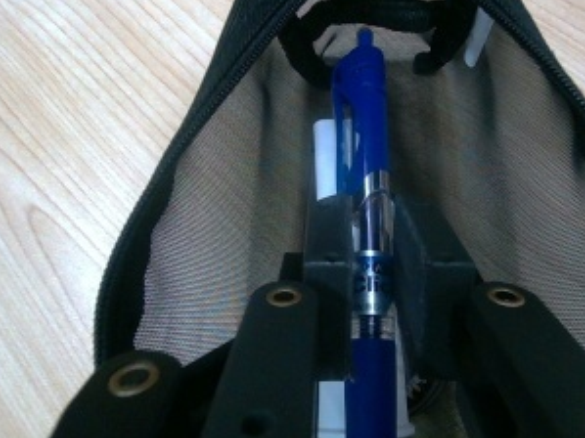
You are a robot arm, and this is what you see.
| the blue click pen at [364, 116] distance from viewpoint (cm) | 11.6 |
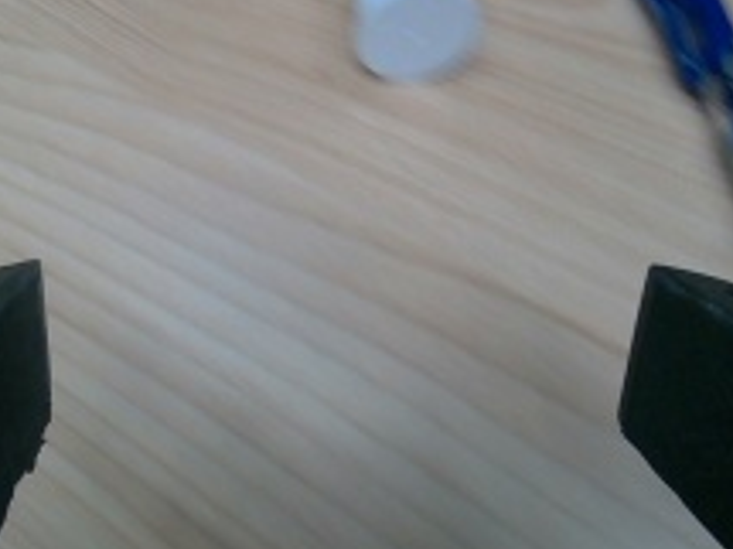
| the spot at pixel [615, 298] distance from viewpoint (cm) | 15.1 |
